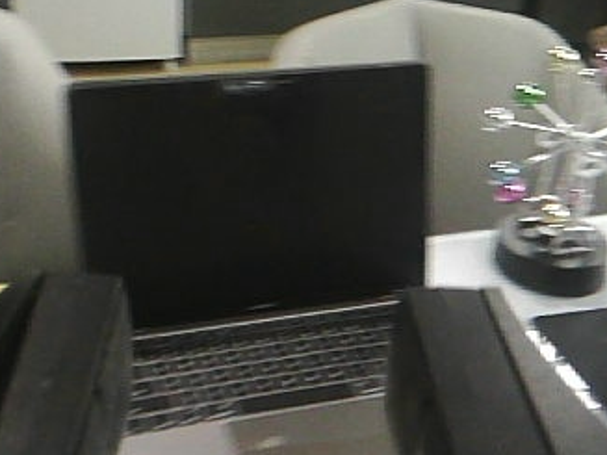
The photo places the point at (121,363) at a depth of 4.3 inches.
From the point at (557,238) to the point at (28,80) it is 22.6 inches.
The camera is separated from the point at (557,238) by 33.3 inches.
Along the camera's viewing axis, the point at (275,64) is 40.2 inches out.
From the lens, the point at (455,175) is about 43.5 inches away.
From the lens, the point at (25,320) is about 4.1 inches away.
